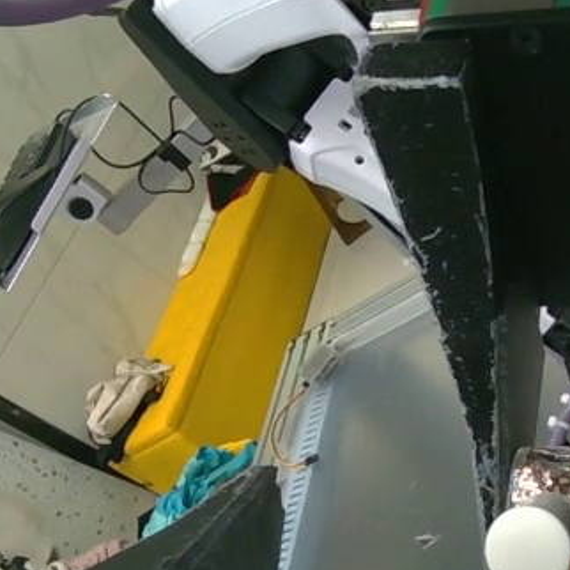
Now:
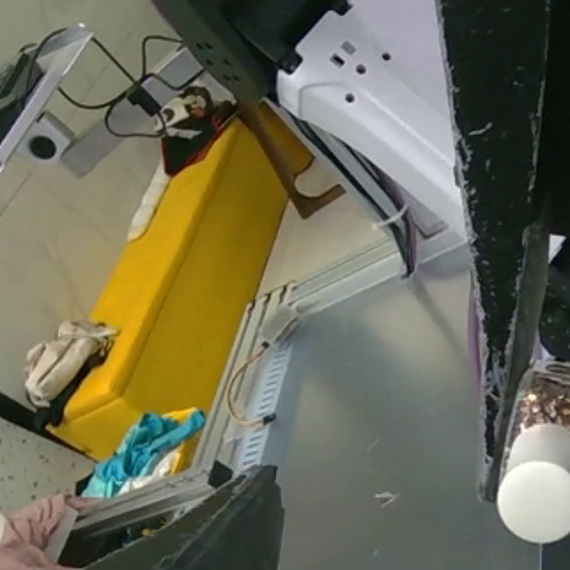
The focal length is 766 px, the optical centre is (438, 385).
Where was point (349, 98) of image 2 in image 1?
[359, 160]
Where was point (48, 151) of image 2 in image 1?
[86, 211]
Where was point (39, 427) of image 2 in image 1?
[102, 464]
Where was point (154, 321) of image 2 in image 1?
[207, 355]
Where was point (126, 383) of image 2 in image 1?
[182, 417]
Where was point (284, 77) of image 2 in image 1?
[295, 146]
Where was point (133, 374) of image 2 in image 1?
[188, 408]
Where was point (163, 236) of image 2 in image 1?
[212, 271]
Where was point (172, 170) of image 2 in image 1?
[218, 206]
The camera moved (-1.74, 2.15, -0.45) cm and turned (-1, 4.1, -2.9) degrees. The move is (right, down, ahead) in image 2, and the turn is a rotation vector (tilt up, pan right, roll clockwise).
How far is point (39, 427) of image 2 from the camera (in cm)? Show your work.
In image 1: (102, 464)
Lens distortion: small
With the camera's turn undone = (102, 464) rotated by (1, -4.1, 2.9) degrees = (32, 434)
Disparity in x = 32 − 39 = -7 px, too small to triangulate
Estimated depth ≈ 240.4 cm
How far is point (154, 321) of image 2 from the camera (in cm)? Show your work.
In image 1: (207, 355)
Lens distortion: small
With the camera's turn undone = (207, 355) rotated by (1, -4.1, 2.9) degrees = (148, 327)
Disparity in x = 148 − 154 = -6 px, too small to triangulate
Estimated depth ≈ 243.2 cm
